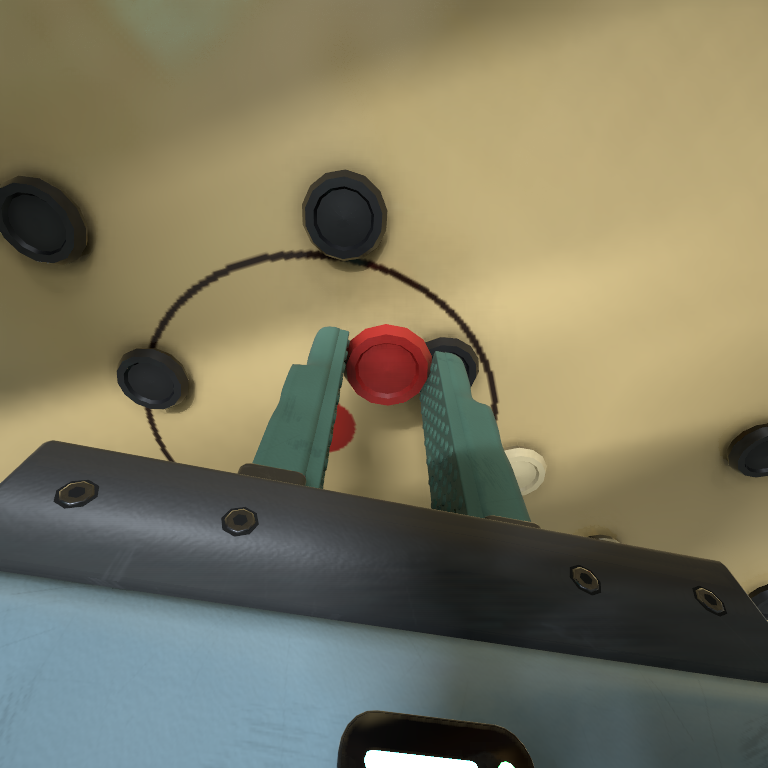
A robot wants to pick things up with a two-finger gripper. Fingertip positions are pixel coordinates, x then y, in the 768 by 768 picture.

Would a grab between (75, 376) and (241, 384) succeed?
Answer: Yes

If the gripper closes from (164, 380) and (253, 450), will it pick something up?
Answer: No

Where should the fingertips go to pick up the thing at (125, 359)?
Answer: [[102, 335], [206, 410]]

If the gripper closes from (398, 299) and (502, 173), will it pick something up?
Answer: No

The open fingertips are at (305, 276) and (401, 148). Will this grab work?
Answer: Yes

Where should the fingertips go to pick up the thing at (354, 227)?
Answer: [[278, 173], [409, 250]]

